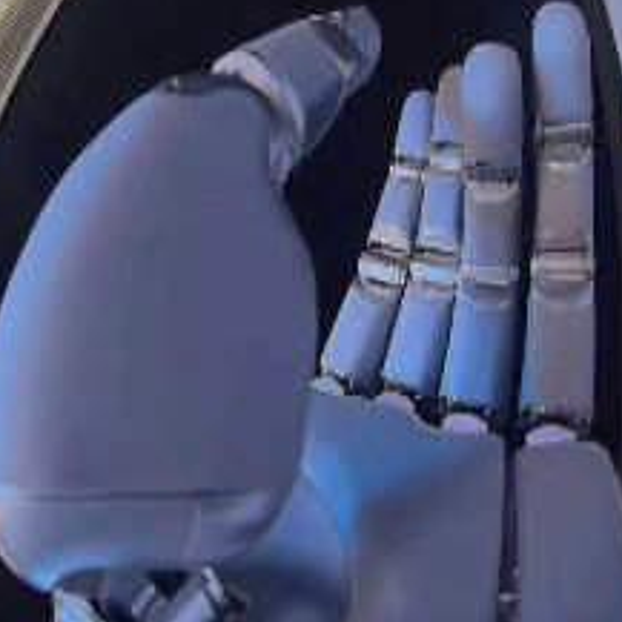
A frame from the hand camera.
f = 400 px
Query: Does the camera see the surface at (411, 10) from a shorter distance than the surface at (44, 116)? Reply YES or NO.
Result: YES
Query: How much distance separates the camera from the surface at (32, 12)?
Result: 94.5 centimeters
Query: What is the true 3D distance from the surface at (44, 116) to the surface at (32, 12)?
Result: 40.8 centimeters
